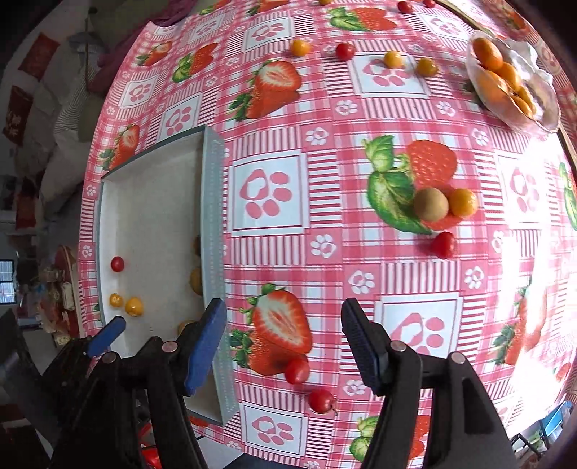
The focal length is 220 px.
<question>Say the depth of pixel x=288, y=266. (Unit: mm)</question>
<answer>About 179 mm</answer>
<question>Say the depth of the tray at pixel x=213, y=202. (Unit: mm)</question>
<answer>About 183 mm</answer>
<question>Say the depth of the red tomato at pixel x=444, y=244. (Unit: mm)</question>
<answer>About 126 mm</answer>
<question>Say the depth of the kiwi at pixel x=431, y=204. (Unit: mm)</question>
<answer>About 124 mm</answer>
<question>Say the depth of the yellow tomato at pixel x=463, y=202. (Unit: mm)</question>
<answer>About 117 mm</answer>
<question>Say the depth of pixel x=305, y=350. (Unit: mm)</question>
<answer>About 172 mm</answer>
